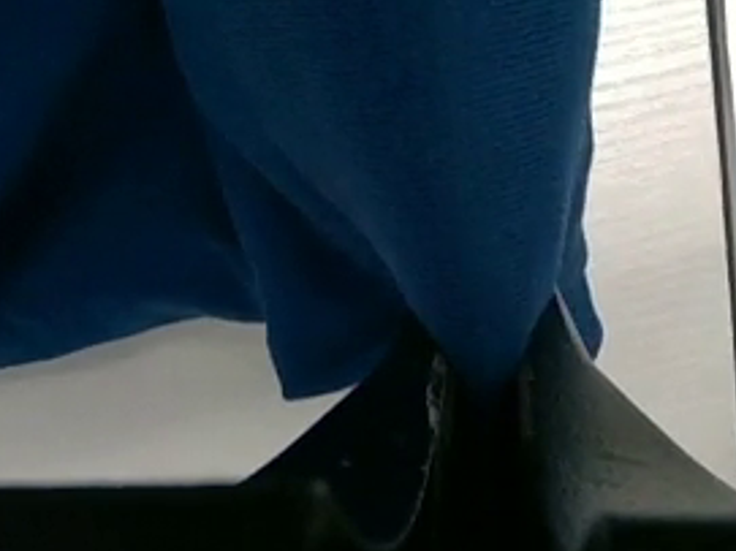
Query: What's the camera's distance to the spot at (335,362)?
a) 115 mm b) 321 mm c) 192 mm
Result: c
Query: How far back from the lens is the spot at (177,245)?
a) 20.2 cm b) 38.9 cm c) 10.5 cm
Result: a
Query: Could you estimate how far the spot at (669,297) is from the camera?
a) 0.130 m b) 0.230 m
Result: b
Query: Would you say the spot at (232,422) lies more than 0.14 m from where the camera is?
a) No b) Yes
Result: b
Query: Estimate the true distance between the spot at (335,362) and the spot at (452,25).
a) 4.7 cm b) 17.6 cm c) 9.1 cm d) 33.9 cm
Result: c
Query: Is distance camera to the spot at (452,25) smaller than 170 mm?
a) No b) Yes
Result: b
